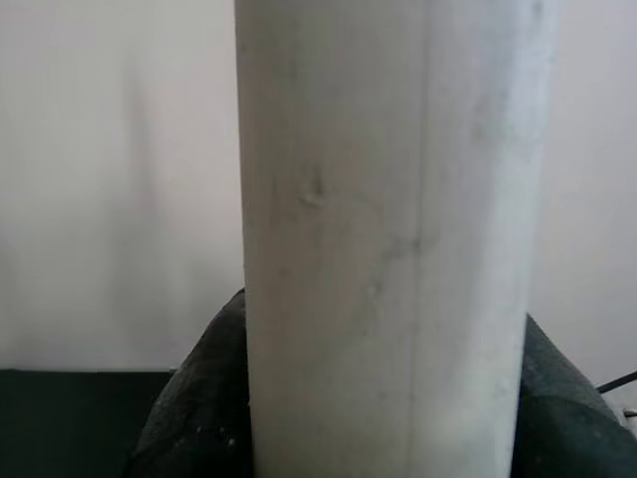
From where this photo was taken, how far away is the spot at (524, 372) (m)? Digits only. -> 0.066
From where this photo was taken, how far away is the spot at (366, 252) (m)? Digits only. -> 0.058
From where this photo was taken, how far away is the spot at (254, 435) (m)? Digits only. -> 0.063
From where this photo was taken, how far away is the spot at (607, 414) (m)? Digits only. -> 0.061
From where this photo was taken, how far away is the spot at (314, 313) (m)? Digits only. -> 0.059
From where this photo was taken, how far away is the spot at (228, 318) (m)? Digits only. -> 0.080
